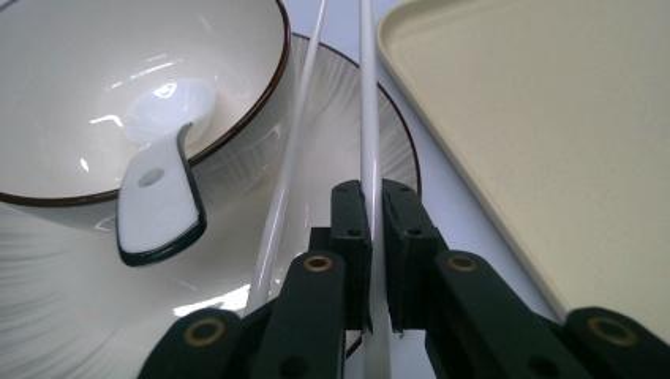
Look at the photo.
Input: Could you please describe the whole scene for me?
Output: A black gripper is closed around a thin white stick, with another similar stick lying to its left. On the left, a white spoon with a dark edge rests in a glossy dark-rimmed bowl, which sits on a larger dark-rimmed dish. A beige tray lies to the right on a pale surface.
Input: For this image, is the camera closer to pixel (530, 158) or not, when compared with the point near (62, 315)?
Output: no
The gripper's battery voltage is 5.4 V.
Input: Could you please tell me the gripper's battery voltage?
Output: The gripper's battery voltage is 5.4 V.
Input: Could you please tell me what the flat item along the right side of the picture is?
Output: It is a beige tray with a raised edge and rounded corner.
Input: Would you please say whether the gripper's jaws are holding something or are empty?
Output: Holding something
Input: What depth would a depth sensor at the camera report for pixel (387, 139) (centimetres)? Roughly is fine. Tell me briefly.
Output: The camera is 15 cm from pixel (387, 139).
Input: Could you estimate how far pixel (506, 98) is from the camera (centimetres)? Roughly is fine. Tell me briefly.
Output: I'd say 19 cm.
